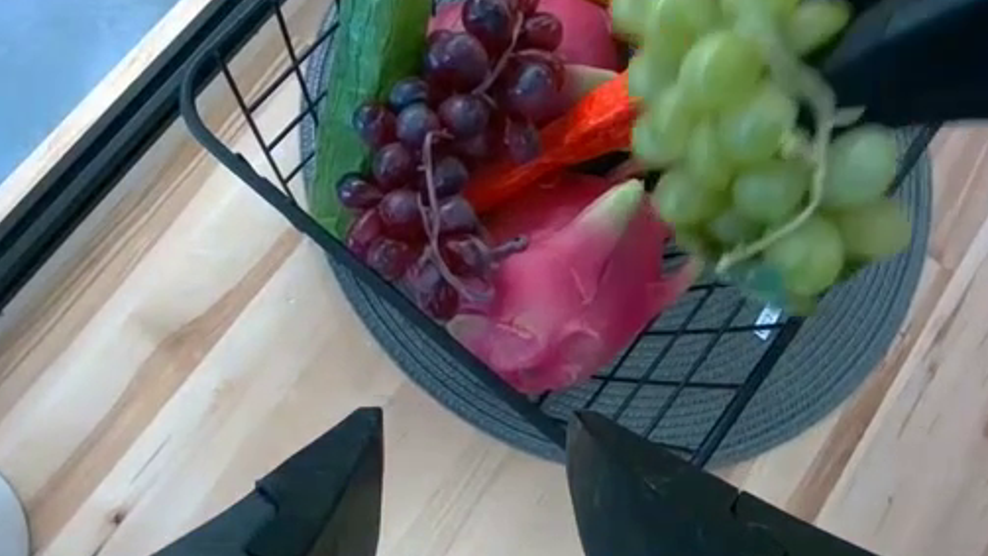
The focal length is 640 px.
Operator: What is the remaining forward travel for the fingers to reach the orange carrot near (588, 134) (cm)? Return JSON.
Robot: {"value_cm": 17.4}
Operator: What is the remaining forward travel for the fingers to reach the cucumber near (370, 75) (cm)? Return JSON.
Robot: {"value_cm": 17.4}
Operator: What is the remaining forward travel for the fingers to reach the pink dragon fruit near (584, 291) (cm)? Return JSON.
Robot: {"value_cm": 15.0}
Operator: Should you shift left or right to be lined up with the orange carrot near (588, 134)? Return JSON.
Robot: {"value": "right"}
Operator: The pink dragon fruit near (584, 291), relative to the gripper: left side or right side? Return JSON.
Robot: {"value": "right"}
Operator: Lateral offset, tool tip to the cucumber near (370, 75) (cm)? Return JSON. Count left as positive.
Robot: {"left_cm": 3.4}
